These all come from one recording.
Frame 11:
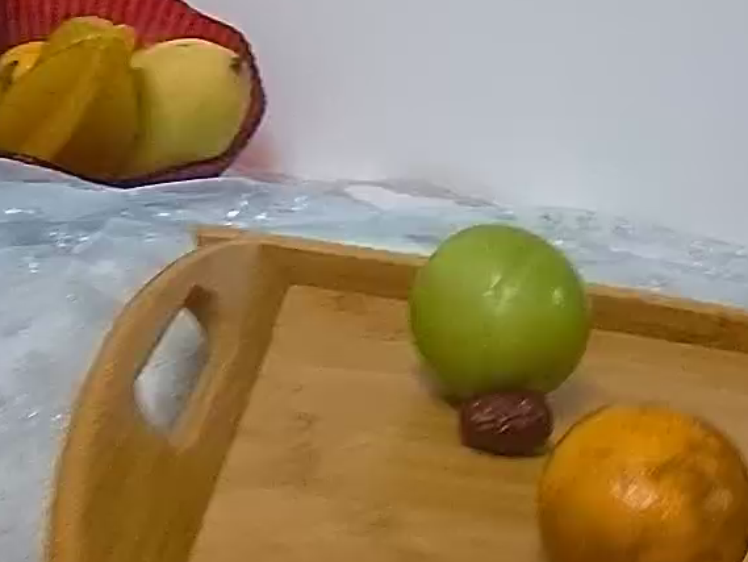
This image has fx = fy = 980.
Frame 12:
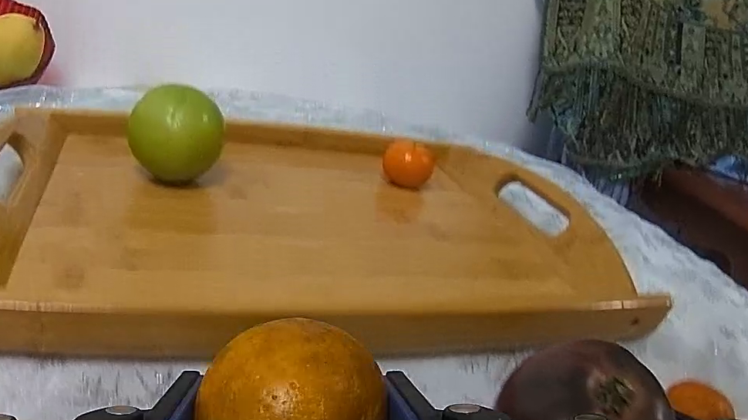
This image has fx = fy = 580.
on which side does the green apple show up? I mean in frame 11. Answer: right
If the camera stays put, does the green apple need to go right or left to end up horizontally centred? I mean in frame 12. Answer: right
